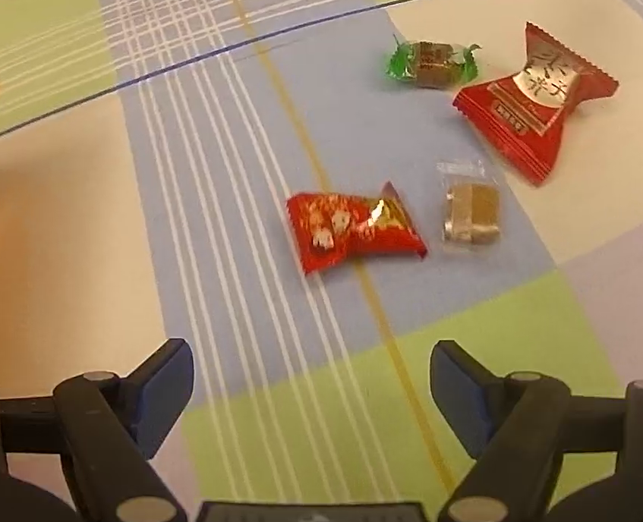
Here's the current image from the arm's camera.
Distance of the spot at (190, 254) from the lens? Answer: 0.219 m
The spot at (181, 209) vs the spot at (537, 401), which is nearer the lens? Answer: The spot at (537, 401)
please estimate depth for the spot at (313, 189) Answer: 0.230 m
